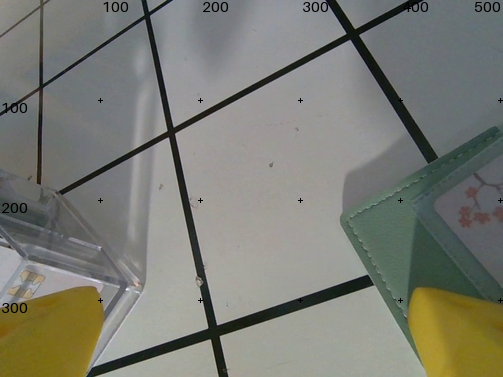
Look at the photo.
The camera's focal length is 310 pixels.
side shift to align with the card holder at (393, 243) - 5 cm to the right
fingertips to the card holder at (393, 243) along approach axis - 2 cm
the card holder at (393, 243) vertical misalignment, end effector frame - 1 cm up
